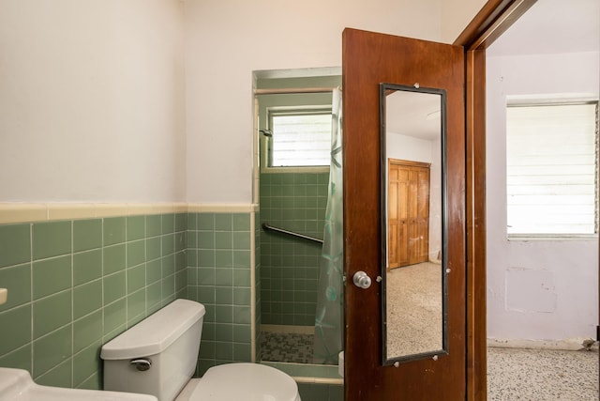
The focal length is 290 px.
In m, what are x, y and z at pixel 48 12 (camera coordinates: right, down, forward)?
(-0.74, -0.55, 0.85)

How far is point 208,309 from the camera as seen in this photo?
5.46 ft

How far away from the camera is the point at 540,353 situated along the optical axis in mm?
2160

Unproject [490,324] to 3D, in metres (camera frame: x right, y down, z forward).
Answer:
(1.49, 0.96, 2.25)

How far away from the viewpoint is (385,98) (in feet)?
4.12

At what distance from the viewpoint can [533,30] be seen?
73.4 inches

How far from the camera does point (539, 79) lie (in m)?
2.20

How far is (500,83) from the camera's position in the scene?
2221mm

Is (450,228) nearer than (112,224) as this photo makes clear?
No

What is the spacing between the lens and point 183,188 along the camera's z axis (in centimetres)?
166

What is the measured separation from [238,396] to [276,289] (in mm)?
1525

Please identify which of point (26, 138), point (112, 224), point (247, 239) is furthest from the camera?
point (247, 239)

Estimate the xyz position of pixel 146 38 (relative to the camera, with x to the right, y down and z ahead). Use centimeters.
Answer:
(-70, -74, 132)

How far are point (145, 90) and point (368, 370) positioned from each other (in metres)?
1.59

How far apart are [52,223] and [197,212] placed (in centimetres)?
83

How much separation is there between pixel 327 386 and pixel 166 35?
204 cm

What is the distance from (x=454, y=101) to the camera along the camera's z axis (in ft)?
4.45

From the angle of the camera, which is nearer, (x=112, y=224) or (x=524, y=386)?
(x=112, y=224)

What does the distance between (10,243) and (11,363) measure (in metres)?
0.30

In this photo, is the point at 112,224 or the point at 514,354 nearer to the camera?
the point at 112,224

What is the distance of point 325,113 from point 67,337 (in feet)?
7.73

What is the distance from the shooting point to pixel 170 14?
5.02 ft

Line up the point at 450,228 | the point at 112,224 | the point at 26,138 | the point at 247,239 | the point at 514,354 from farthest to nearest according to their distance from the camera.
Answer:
the point at 514,354
the point at 247,239
the point at 450,228
the point at 112,224
the point at 26,138
